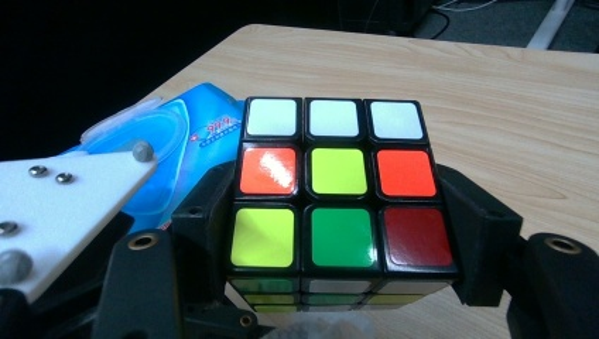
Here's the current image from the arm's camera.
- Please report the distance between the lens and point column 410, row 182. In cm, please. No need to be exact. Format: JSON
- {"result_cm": 9}
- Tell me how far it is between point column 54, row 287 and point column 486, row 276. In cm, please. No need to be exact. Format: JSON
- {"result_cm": 10}
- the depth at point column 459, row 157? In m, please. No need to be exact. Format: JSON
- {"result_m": 0.25}
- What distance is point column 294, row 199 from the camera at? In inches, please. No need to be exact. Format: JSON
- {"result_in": 3}
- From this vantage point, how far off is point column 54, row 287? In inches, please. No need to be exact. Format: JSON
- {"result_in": 3}
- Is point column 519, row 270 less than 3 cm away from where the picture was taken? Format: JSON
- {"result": false}
